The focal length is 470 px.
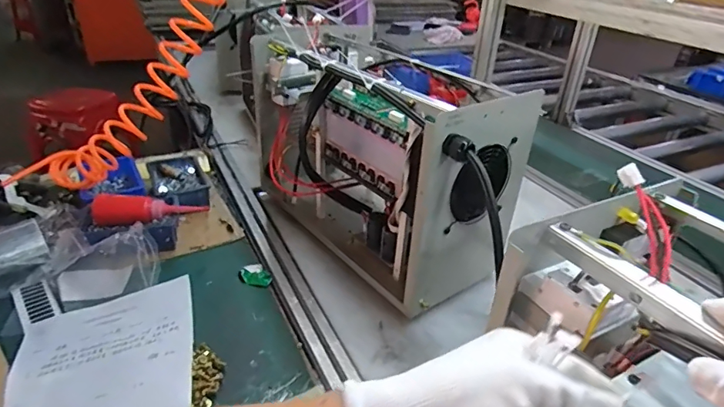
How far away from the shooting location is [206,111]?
57.03 inches

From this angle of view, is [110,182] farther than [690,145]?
No

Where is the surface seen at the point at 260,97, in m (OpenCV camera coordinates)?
(-0.190, -0.199, 0.881)

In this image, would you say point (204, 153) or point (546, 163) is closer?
point (204, 153)

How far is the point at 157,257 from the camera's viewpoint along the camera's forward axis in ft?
2.384

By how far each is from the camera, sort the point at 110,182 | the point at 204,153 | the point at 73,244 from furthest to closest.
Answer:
the point at 204,153
the point at 110,182
the point at 73,244

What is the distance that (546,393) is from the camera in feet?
0.796

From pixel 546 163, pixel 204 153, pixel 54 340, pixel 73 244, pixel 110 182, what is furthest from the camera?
pixel 546 163

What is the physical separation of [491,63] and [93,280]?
3.277ft

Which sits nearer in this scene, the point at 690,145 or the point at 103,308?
the point at 103,308

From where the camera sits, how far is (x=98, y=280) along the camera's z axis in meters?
0.698

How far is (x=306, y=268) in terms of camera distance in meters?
0.777

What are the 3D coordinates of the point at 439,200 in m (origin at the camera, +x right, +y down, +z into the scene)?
(0.096, -0.004, 0.582)

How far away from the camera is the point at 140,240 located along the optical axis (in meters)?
0.693

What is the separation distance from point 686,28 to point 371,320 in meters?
0.715

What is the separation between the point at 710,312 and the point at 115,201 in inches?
30.43

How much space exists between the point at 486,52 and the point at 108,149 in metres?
0.884

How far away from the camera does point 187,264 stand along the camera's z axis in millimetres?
740

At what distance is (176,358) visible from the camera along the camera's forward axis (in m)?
0.551

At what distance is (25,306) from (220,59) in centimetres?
104.8

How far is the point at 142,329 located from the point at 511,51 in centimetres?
250.2

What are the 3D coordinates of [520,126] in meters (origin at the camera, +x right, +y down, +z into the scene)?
(0.208, -0.101, 0.616)

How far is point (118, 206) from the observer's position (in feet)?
2.474
